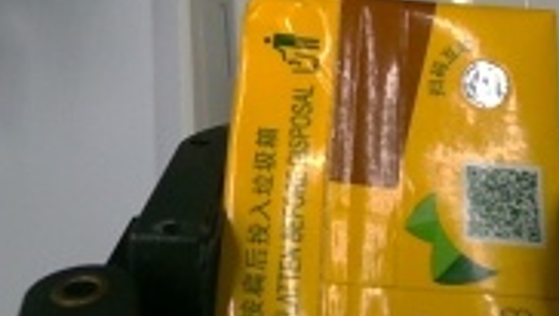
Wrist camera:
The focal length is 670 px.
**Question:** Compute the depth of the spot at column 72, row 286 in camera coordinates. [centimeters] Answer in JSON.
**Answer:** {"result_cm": 7.1}

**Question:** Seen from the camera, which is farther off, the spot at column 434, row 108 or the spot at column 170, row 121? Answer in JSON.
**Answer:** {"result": "spot at column 170, row 121"}

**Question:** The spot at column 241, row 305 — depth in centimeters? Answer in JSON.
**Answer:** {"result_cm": 7.9}

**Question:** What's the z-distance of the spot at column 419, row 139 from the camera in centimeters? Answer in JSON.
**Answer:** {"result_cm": 8.3}

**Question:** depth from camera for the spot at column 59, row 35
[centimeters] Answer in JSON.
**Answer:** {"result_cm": 29.4}

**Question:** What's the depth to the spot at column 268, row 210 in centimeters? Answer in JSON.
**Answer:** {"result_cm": 8.2}

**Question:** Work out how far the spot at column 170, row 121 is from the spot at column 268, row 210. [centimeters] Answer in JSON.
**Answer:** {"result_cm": 20.7}

